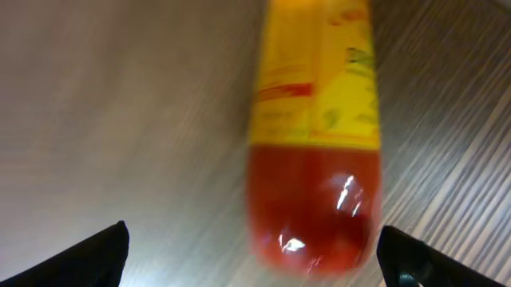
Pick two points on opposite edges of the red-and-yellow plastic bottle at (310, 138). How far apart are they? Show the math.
Physical size ≈ 5.1 cm
Endpoints: (250, 138), (379, 138)
Apparent size = 379 - 250 = 129 px
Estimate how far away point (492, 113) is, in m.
0.144
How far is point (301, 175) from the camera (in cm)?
9.3
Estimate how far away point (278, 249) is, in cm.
9.6
